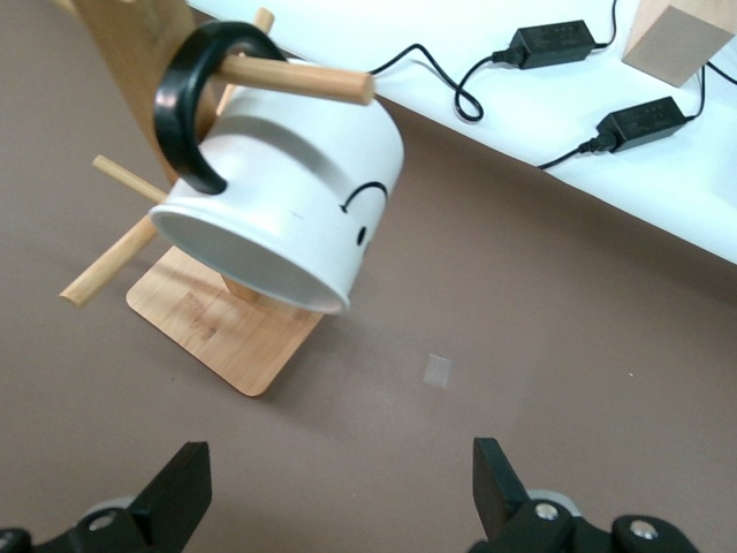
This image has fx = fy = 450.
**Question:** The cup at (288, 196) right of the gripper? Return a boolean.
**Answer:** false

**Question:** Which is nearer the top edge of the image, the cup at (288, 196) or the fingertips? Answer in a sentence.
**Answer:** The cup at (288, 196) is nearer the top of the image than the fingertips.

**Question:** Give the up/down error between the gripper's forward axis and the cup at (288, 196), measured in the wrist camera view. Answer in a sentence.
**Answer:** The TCP, moving up or down in the tool frame to center on the cup at (288, 196), needs to go 3.7 inches up.

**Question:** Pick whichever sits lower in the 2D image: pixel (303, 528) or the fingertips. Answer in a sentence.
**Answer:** In the 2D image, pixel (303, 528) appears lower than the fingertips.

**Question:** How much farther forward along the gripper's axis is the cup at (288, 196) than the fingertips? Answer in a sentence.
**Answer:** The forward distance from the fingertips along the gripper's pointing direction to the cup at (288, 196) is 0.5 inches.

